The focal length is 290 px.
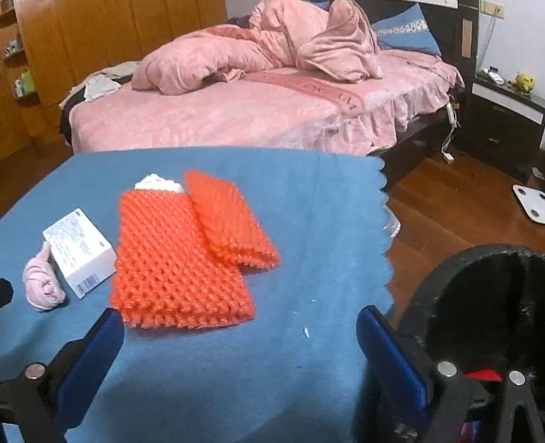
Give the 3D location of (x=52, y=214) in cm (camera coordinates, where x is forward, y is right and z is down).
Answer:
(33.8, -32.3, -1.2)

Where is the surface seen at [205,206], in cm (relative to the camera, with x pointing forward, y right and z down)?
(24.1, -5.6, -1.3)

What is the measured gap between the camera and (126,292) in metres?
0.16

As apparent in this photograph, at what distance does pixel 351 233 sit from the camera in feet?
0.90

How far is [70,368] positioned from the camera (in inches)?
2.36

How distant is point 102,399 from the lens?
0.15 m

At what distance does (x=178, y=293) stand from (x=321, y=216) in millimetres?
170

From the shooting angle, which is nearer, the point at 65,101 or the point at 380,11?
the point at 65,101

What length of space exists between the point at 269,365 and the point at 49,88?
3.15 metres

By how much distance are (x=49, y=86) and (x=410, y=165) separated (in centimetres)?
308.1

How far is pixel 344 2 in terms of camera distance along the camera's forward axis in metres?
0.80

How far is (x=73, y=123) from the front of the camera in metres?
1.05

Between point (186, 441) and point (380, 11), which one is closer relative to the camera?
point (186, 441)

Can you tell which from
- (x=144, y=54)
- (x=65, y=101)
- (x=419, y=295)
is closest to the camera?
(x=419, y=295)

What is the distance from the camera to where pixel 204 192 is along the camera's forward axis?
262 millimetres

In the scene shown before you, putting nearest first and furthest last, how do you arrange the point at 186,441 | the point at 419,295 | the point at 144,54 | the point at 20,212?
the point at 186,441 < the point at 419,295 < the point at 20,212 < the point at 144,54

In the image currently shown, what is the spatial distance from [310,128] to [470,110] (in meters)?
1.24

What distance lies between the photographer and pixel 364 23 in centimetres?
92.2

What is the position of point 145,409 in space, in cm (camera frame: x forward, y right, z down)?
(15.0, -8.1, 12.7)

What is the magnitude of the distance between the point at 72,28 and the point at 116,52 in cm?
57.9

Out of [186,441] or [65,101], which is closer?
[186,441]

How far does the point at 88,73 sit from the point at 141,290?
10.167 feet

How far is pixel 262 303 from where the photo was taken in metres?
0.22
